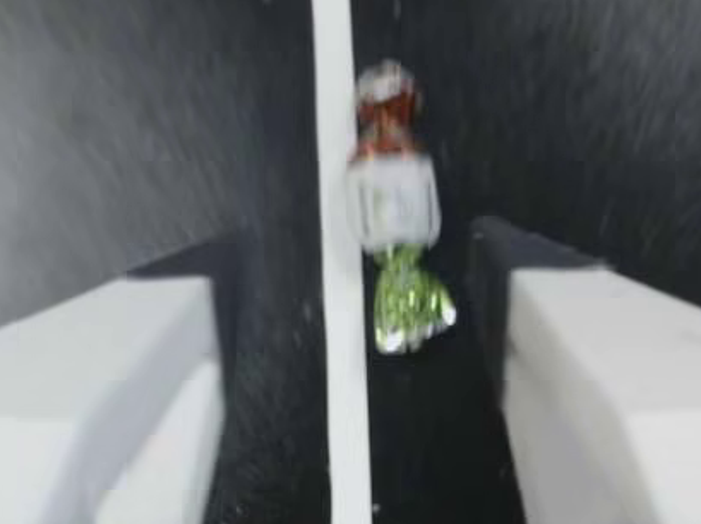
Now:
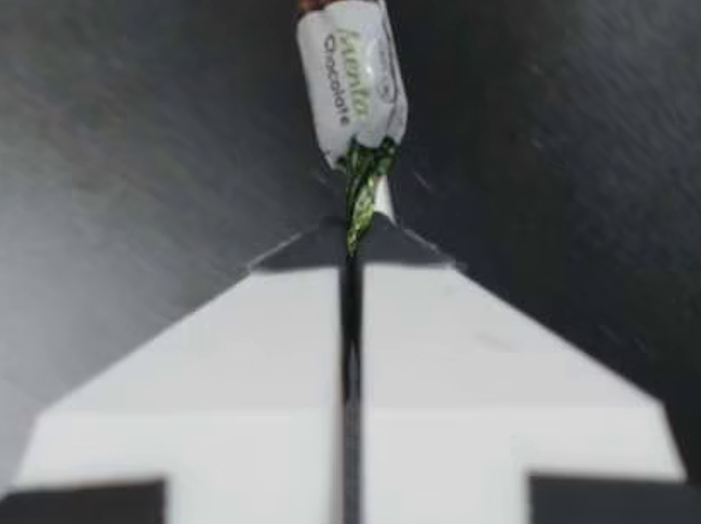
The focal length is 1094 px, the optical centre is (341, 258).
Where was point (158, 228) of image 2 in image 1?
[42, 25]
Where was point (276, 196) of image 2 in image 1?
[205, 4]
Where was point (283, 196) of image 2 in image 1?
[214, 6]
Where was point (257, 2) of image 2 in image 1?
out of view
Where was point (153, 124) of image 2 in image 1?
out of view
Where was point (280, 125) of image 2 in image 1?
out of view
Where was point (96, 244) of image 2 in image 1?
out of view
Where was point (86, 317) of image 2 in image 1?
out of view
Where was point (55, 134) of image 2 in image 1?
out of view
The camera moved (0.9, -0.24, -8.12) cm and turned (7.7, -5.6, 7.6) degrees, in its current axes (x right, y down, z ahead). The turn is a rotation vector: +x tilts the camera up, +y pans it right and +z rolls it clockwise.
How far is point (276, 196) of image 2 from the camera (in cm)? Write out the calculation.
Same point in image 1: (205, 4)
Lens distortion: small
With the camera's turn undone = (205, 4) rotated by (-7.7, 5.6, -7.6) degrees = (292, 169)
Shift in y = 169 - 196 = -27 px
Pixels from centre = 169 - 258 = -89 px
Depth = (focal length * move down - pixels from centre * move ahead) / shift = (1094 * (-0.24) - (-89) * (-8.12)) / (-27) = (-262.56 - 722.68) / (-27) = -985.24 / (-27) = 36.5 cm
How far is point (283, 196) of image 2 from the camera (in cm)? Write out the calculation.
Same point in image 1: (214, 6)
Lens distortion: small
With the camera's turn undone = (214, 6) rotated by (-7.7, 5.6, -7.6) degrees = (301, 169)
Shift in y = 169 - 196 = -27 px
Pixels from centre = 169 - 258 = -89 px
Depth = (focal length * move down - pixels from centre * move ahead) / shift = (1094 * (-0.24) - (-89) * (-8.12)) / (-27) = (-262.56 - 722.68) / (-27) = -985.24 / (-27) = 36.5 cm
